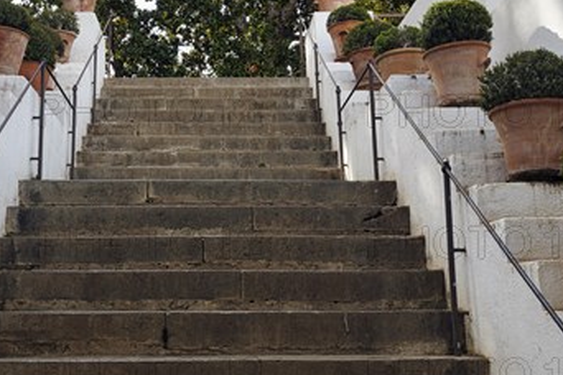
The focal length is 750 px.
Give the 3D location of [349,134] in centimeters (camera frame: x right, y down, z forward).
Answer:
(54, -43, 613)

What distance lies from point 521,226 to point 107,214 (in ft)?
8.04

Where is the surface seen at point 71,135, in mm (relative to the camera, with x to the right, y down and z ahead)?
(-1790, -441, 6282)

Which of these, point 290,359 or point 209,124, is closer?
point 290,359

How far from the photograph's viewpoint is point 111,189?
16.6 feet

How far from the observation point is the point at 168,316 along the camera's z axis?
378 centimetres

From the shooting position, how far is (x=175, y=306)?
13.2 ft

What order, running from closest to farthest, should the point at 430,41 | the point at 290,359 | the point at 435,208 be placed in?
1. the point at 290,359
2. the point at 435,208
3. the point at 430,41

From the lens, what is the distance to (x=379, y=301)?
416 cm

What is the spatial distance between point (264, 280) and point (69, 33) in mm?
5163

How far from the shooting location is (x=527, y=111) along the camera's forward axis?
159 inches

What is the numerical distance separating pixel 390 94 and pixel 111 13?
847cm

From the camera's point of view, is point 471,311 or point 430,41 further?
point 430,41

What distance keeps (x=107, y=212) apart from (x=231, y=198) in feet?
2.92

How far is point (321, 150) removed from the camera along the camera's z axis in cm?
668

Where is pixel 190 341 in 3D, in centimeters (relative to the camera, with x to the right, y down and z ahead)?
(-46, 77, 377)

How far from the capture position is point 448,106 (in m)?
5.59

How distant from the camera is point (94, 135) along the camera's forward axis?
6747mm

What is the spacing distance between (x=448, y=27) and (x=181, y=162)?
231 centimetres

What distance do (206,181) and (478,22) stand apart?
2.27 metres

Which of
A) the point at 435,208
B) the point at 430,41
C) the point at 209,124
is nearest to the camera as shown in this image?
the point at 435,208

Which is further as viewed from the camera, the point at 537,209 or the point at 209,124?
the point at 209,124

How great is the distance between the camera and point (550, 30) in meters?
5.43
